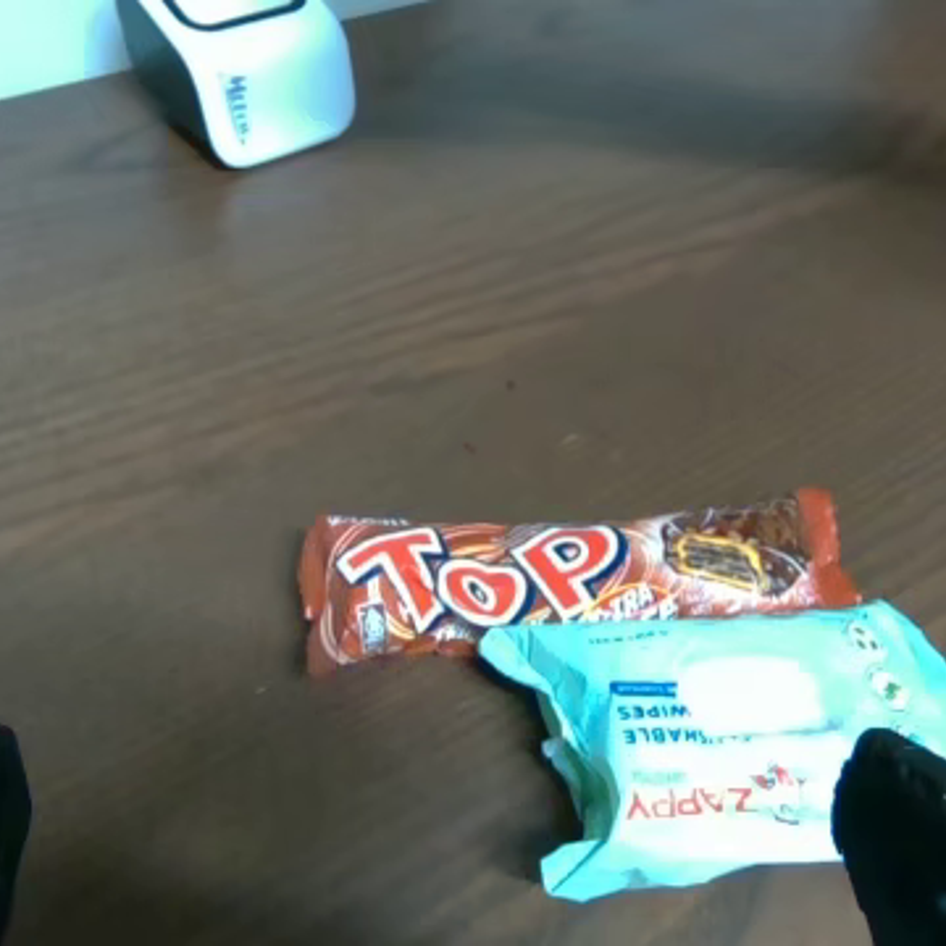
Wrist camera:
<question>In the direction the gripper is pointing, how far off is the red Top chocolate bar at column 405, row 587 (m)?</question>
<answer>About 0.145 meters, forward only.</answer>
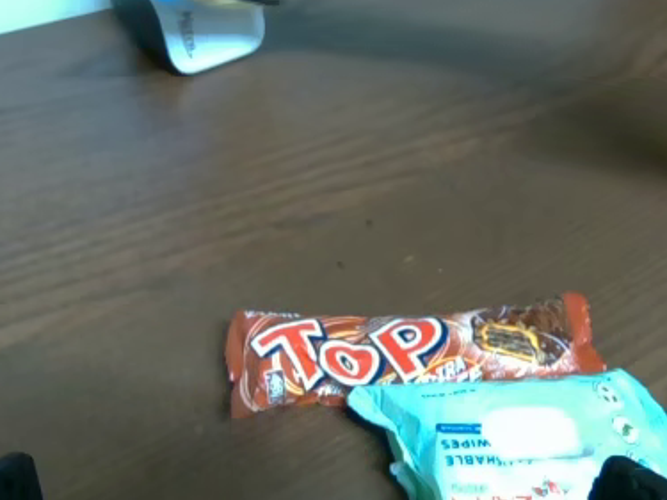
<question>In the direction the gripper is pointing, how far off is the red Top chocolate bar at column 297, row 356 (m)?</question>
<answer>About 0.146 meters, forward only.</answer>
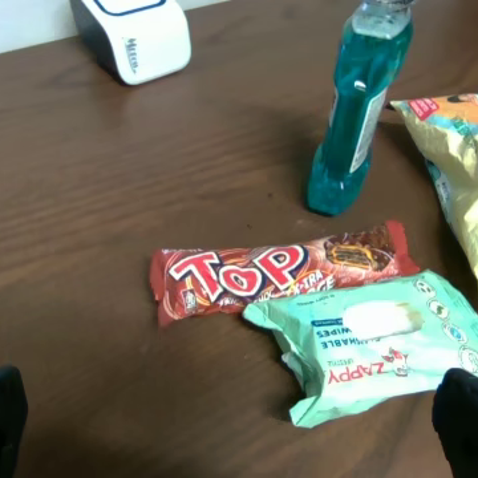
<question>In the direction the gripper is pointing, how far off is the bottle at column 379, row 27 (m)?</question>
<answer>About 0.188 meters, forward only.</answer>
